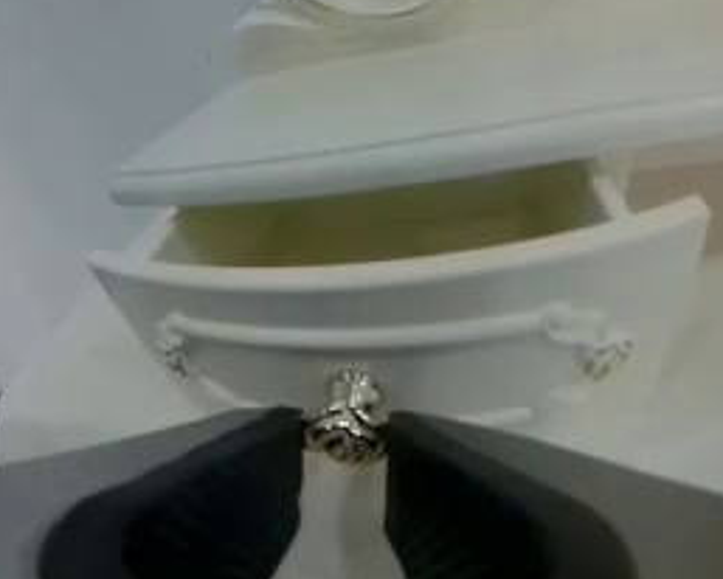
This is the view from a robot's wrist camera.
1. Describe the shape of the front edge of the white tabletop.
The front edge is gently curved, bowing outward.
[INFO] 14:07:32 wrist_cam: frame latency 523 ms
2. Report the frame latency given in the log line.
523 ms
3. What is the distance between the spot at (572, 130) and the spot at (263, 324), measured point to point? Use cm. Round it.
roughly 10 centimetres
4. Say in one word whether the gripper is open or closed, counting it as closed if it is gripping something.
Closed
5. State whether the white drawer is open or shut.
Partly open
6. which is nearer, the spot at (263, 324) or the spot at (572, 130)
The closer one is the spot at (572, 130).
